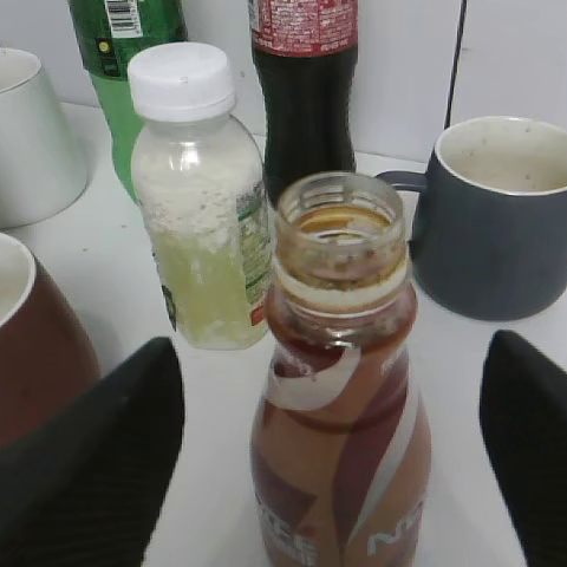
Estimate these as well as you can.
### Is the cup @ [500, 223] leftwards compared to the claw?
No.

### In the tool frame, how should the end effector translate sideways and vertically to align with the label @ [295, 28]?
Left by 1.6 centimetres; up by 5.8 centimetres.

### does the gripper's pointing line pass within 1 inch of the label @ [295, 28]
No.

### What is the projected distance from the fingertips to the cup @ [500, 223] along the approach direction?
Roughly 14.4 centimetres.

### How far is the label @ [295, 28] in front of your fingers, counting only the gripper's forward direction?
Roughly 22.2 centimetres.

